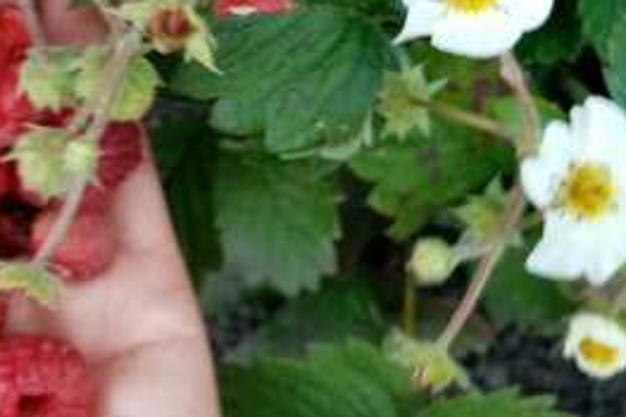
Let me know the depth of the white flower near (593, 194). Report lengths in cm. Format: JSON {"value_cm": 25.9}
How far is the green leaf near (291, 77) from me, looking through this camera (cm)? Format: JSON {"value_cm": 27.2}
Distance from the white flower near (593, 194) to the green leaf near (291, 77) (cm)? Format: JSON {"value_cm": 4.8}
distance from camera to pixel (113, 296) (cm)? Format: JSON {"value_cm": 29.9}
Under 70 centimeters from the camera, pixel (239, 60)? Format: JSON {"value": true}
Estimate the real-world distance between pixel (341, 10) and pixel (113, 296). Report lengths in cm. Format: JSON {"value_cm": 6.2}
Is pixel (196, 239) more in the foreground than pixel (341, 10)? Format: JSON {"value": false}
